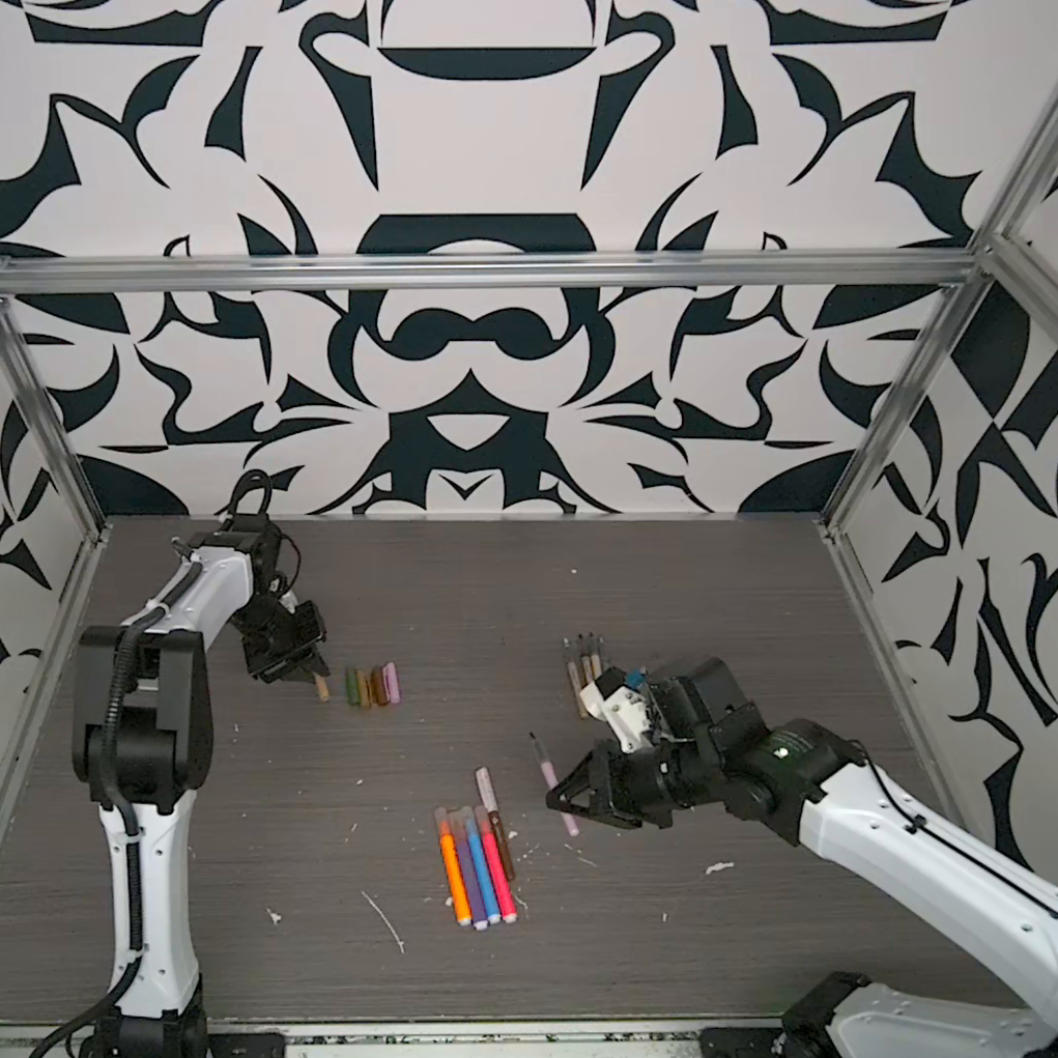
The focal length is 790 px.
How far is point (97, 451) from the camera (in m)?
1.17
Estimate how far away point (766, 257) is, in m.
0.96
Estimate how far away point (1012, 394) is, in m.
0.91
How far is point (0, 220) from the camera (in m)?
0.92
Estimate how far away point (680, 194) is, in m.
0.90
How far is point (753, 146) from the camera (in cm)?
86.3
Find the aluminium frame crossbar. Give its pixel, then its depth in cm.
(333, 270), 97.2 cm
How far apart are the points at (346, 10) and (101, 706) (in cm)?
69.4
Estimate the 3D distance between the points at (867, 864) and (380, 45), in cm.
84.6
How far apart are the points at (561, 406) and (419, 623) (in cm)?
37.2
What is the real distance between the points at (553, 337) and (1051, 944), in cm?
83.2
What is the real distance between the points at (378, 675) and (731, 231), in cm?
69.5
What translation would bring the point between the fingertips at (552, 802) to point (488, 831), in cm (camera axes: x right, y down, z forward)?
-5.5, 6.6, 12.6
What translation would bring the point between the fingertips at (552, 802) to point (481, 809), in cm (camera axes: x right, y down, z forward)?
-6.2, 4.6, 14.5
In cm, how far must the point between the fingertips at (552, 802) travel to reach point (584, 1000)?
21.0
